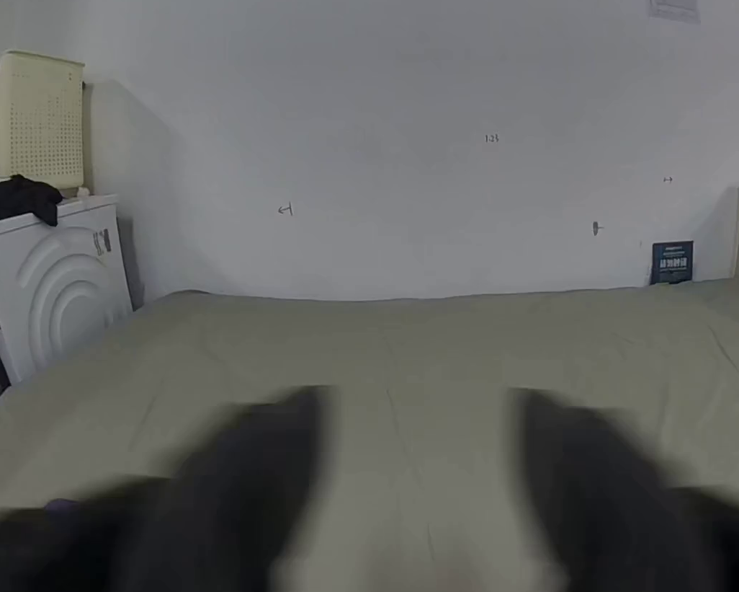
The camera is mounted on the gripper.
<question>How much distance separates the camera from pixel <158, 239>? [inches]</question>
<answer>~53.0 inches.</answer>
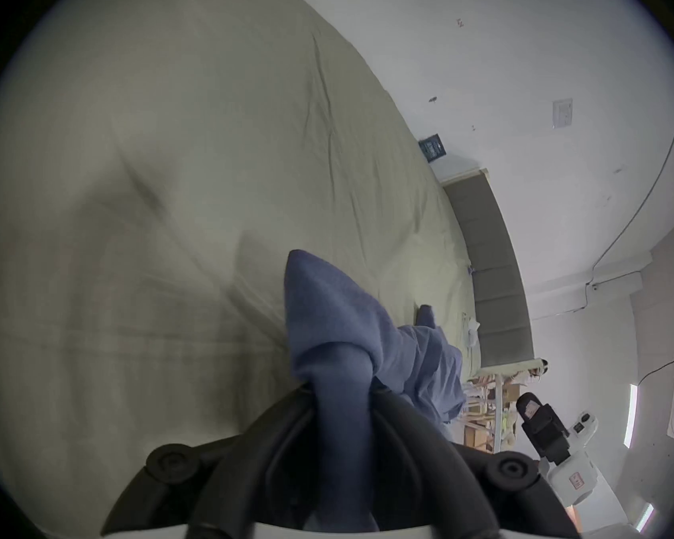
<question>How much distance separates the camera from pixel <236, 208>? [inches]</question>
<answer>~4.5 inches.</answer>
